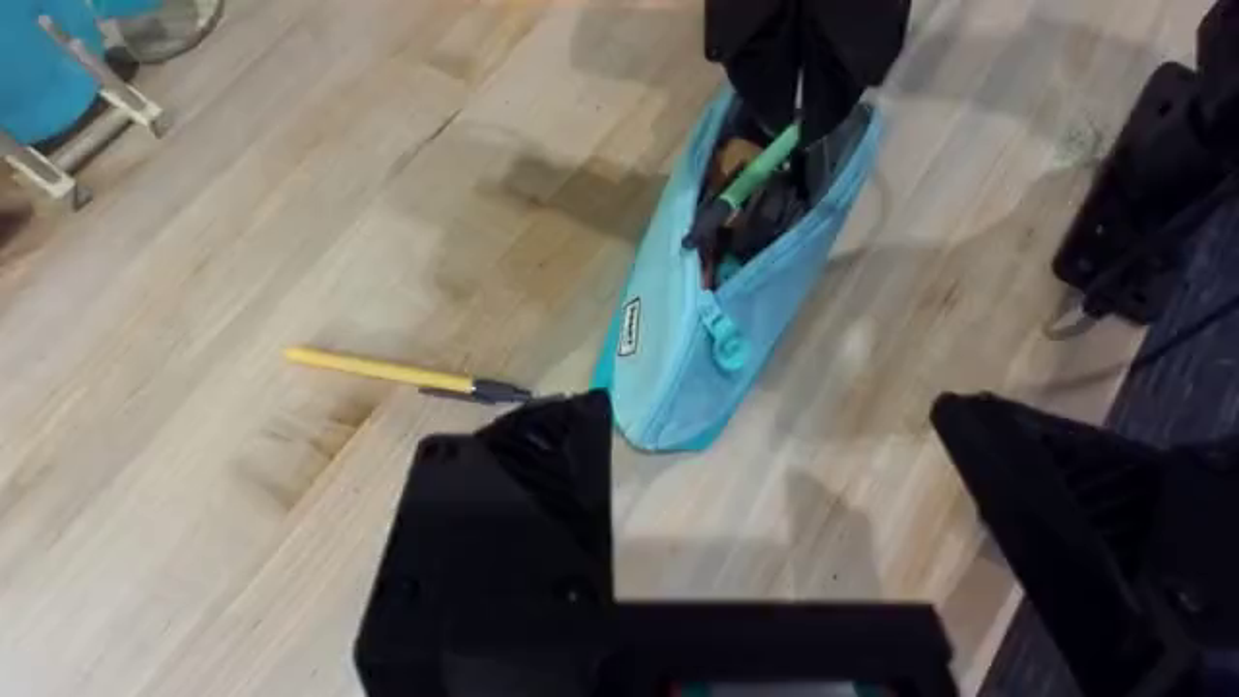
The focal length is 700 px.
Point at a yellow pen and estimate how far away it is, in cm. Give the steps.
Location: (378, 368)
Edge pixels: (287, 355), (531, 399)
Size in pixels = √((531 - 287)² + (399 - 355)²) = 248 px
Physical size ≈ 14.5 cm
Distance = focal length · physical size / size in pixels = 700 · 14.5 / 248 = 40.9 cm
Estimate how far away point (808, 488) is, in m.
0.403
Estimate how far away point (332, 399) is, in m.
0.410
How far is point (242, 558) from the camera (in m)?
0.380
